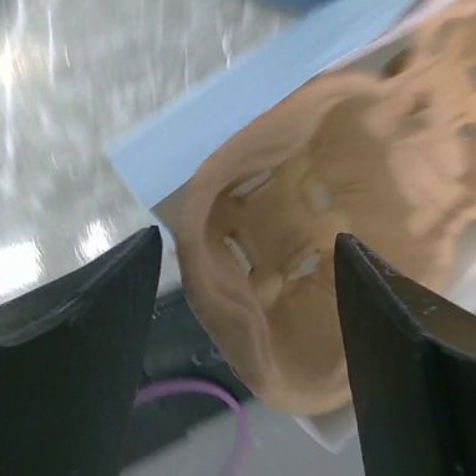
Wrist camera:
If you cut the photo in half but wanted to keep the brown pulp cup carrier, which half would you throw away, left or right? Left.
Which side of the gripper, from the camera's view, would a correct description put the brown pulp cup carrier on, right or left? Right.
